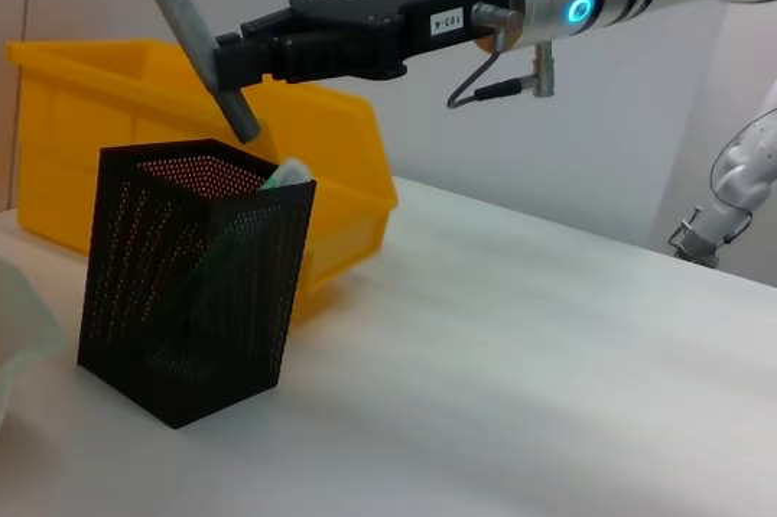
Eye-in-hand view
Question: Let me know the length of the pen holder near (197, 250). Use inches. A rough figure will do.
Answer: About 6 in, I think.

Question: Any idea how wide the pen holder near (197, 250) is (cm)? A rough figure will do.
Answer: It's about 10 cm across.

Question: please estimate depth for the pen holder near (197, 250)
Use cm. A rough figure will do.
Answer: The pen holder near (197, 250) sits about 36 cm away.

